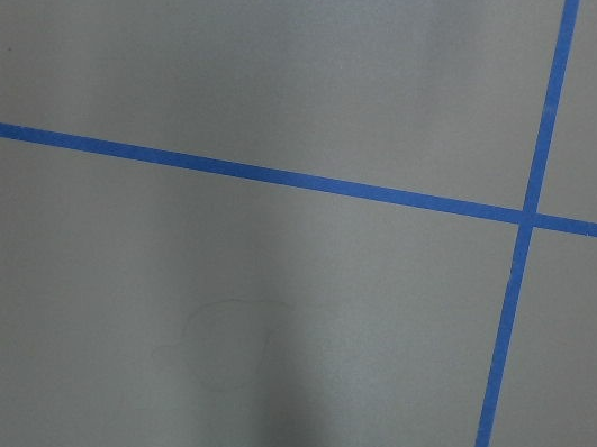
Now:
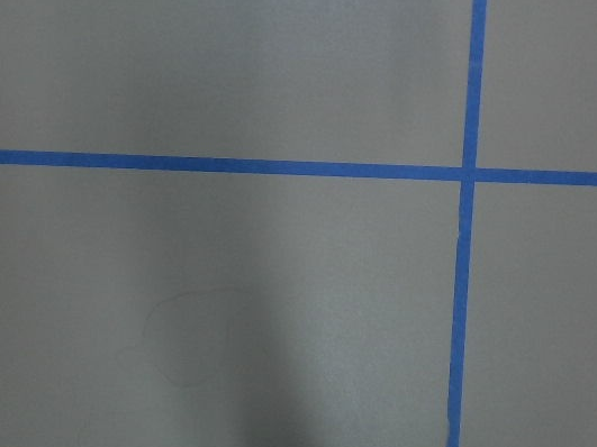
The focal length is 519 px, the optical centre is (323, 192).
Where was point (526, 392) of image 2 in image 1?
[555, 443]
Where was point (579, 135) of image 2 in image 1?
out of view
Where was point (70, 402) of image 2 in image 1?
[102, 391]
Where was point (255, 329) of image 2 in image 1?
[293, 344]
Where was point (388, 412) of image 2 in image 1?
[414, 444]
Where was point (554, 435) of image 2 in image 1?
out of view
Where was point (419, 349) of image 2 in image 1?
[454, 386]
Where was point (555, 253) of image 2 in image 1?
out of view
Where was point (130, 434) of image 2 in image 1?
[157, 430]
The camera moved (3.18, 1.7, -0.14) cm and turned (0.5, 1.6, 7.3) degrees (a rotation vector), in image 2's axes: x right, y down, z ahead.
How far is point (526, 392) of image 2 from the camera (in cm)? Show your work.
Same point in image 1: (555, 443)
Lens distortion: small
Corrected for the turn = (555, 443) rotated by (-0.5, -1.6, -7.3) degrees = (569, 415)
Parallax in x = 569 − 526 = 43 px
Pixels from centre = 569 − 323 = 246 px
Depth = (focal length × move right − pixels from centre × move ahead) ÷ parallax = (519 × 3.18 − 246 × (-0.14)) ÷ 43 = (1650.42 − (-34.44)) ÷ 43 = 1684.86 ÷ 43 = 39.2 cm
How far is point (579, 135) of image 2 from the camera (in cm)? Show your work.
Same point in image 1: out of view, so can't triangulate
Estimated depth ≈ 37.8 cm
